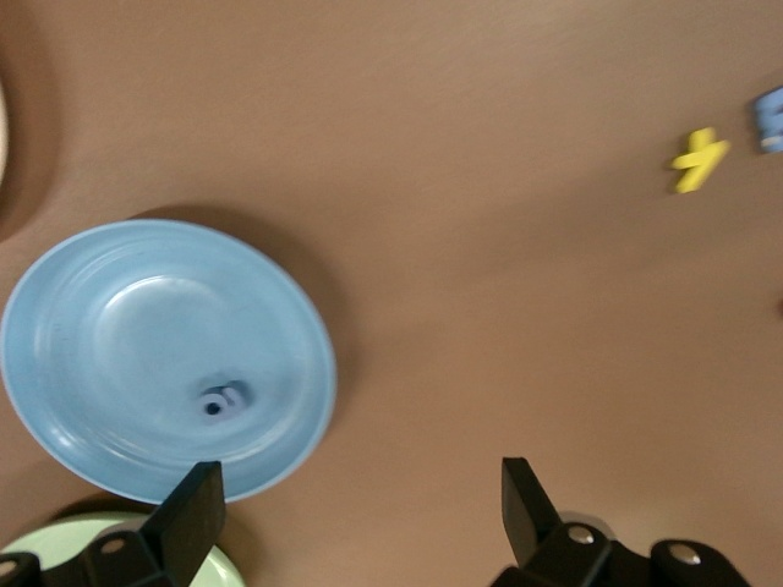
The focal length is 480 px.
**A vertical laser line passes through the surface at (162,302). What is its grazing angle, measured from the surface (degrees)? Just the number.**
89

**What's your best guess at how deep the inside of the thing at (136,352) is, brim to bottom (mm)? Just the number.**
21

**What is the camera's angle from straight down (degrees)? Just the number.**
20

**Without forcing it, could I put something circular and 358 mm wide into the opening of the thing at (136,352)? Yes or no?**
No

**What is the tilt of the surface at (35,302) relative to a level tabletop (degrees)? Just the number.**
49

